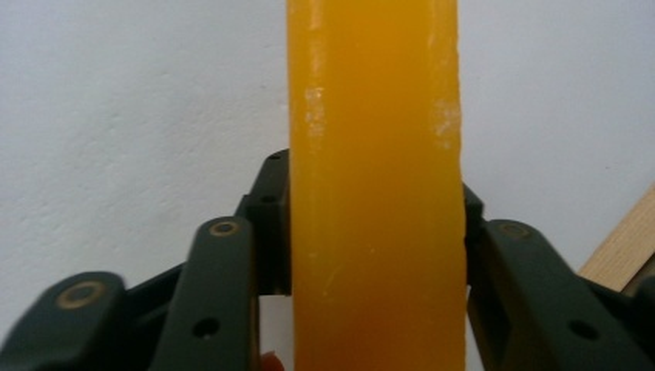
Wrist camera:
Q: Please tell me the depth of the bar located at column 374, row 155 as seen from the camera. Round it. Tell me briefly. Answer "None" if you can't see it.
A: 7 cm, roughly.
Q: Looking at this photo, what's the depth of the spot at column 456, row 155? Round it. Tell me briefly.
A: It's 7 cm away.
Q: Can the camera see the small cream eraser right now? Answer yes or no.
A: No
